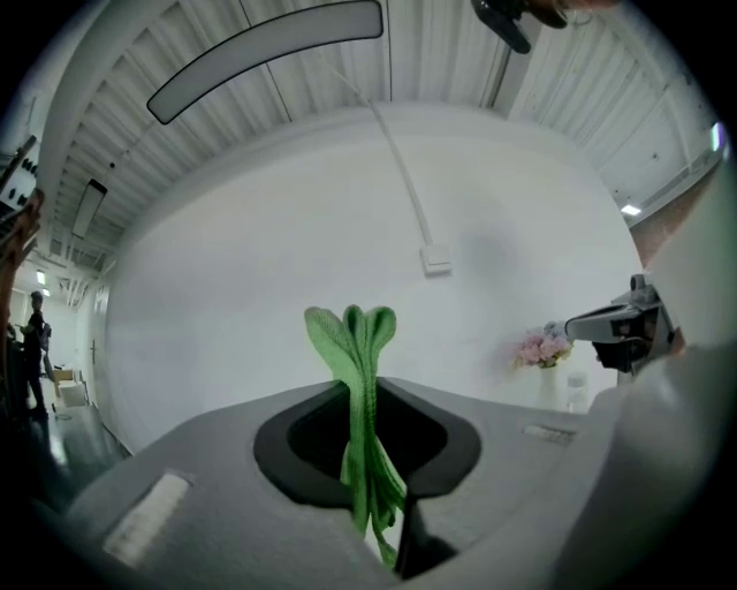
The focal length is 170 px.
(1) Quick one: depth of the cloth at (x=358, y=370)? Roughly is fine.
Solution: About 4in.
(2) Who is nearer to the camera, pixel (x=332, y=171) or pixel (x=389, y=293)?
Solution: Pixel (x=389, y=293).
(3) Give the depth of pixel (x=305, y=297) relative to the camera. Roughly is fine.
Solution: About 22in.
